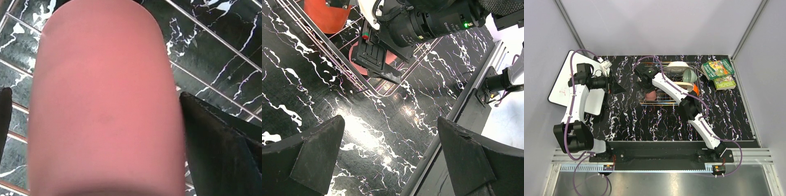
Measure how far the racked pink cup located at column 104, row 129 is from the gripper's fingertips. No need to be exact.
2 in
